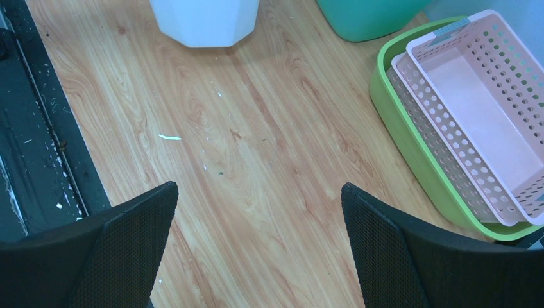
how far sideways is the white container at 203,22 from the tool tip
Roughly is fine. 0.09 metres to the left.
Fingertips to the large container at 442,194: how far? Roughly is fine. 0.38 metres.
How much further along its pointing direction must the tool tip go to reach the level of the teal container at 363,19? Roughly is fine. 0.40 metres.
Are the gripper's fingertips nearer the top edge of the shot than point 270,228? Yes.
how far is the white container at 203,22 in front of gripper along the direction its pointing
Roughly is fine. 0.31 metres.
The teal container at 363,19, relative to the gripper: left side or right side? Right.
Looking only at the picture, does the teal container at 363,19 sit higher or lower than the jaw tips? Higher.
